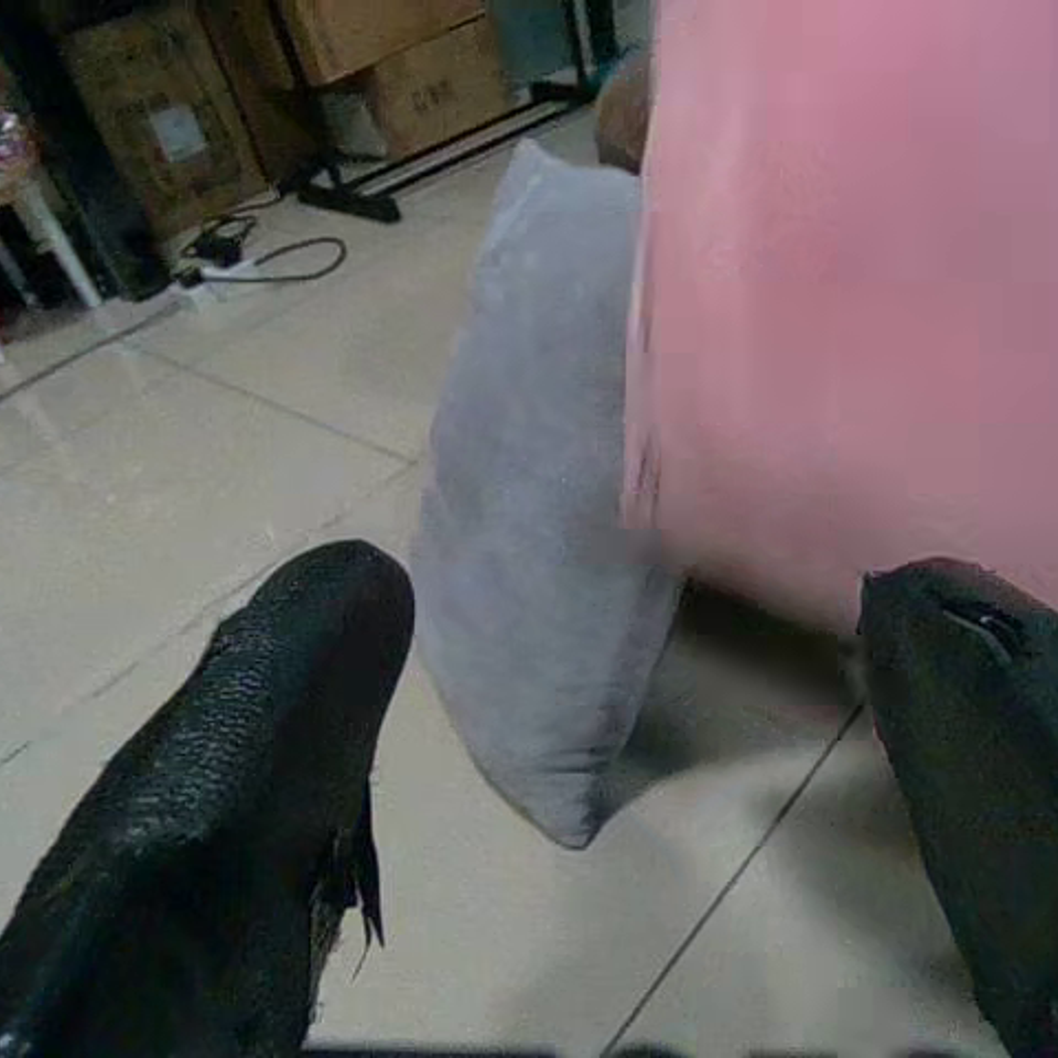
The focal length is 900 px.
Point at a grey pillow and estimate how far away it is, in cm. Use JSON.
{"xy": [532, 497], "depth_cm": 51.4}
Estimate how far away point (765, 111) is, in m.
0.28
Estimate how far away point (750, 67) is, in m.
0.28
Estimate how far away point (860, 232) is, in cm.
26.3
